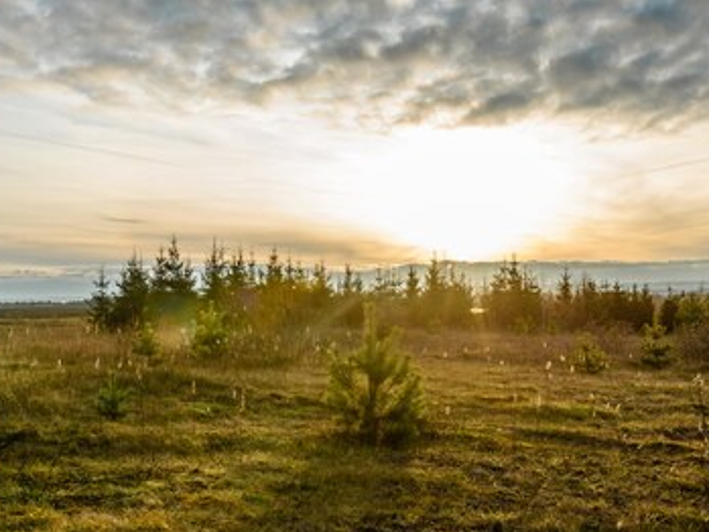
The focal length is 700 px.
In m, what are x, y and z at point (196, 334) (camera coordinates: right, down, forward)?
(-5.05, 2.19, 22.16)

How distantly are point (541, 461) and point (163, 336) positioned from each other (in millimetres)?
20547

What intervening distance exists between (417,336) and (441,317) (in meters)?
16.4

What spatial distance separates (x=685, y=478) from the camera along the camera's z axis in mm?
10653

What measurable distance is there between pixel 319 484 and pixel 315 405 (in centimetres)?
643

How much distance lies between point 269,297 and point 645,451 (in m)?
39.8

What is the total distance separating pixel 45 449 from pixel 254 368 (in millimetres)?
11224

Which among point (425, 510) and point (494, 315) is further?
point (494, 315)

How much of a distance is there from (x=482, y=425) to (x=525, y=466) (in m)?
3.17

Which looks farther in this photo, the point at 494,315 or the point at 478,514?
the point at 494,315

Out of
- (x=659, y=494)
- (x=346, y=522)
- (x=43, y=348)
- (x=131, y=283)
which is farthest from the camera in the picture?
(x=131, y=283)

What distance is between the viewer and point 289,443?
12345 mm

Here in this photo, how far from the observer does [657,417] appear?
15.9m

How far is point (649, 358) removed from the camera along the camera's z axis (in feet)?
86.6

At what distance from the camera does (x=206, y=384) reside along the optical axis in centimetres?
1764

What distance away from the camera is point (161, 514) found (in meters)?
8.21

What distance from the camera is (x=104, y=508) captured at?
8483mm

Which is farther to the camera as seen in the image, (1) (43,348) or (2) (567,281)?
(2) (567,281)

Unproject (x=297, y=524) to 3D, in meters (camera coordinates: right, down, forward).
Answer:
(-0.66, 3.03, 8.13)

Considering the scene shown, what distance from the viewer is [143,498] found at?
8948 millimetres

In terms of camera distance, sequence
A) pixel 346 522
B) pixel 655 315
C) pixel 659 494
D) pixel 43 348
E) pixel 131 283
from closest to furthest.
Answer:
pixel 346 522, pixel 659 494, pixel 43 348, pixel 131 283, pixel 655 315

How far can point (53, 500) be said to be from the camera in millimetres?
8739

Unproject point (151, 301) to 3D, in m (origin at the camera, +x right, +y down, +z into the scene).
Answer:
(-12.28, 2.19, 41.98)
